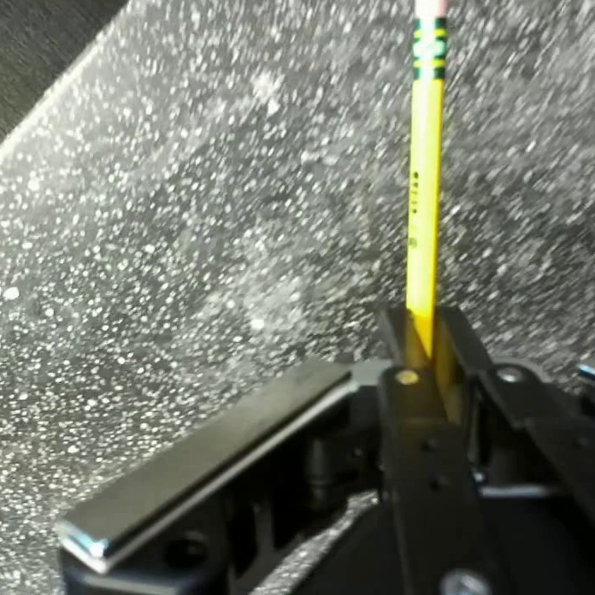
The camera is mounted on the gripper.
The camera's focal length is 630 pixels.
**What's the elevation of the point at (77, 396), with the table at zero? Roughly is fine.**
0 millimetres.

